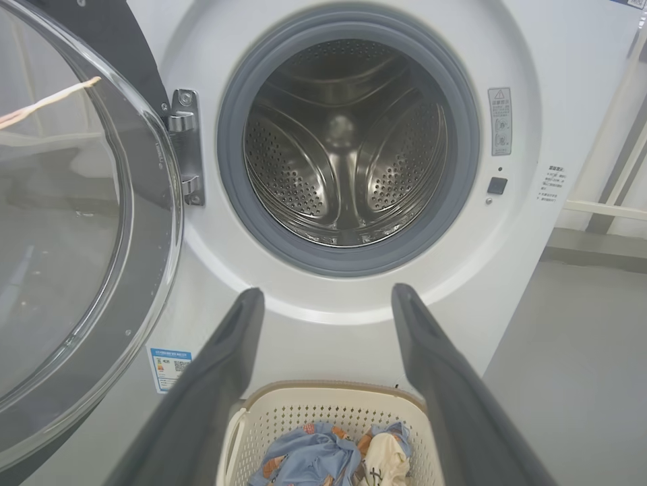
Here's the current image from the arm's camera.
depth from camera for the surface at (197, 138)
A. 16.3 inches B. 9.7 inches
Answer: A
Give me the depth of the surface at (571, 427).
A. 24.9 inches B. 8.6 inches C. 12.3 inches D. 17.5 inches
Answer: A
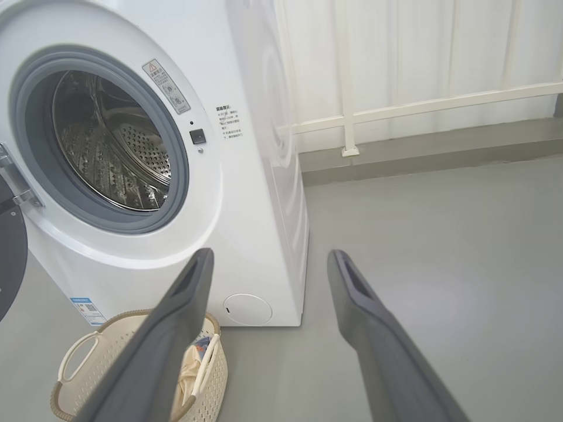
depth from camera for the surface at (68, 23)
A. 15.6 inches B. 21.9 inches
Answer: A
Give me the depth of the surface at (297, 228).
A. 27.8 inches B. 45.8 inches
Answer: A
